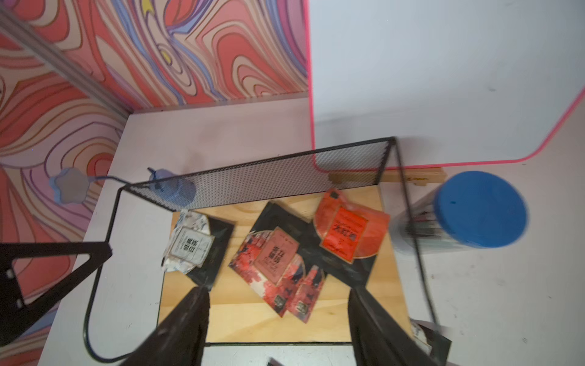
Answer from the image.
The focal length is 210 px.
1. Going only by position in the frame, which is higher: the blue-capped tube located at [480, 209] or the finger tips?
the blue-capped tube located at [480, 209]
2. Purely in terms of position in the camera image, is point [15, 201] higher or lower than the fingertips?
higher
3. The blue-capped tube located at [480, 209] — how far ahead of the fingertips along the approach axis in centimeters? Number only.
9.7
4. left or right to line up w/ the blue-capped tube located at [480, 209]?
right
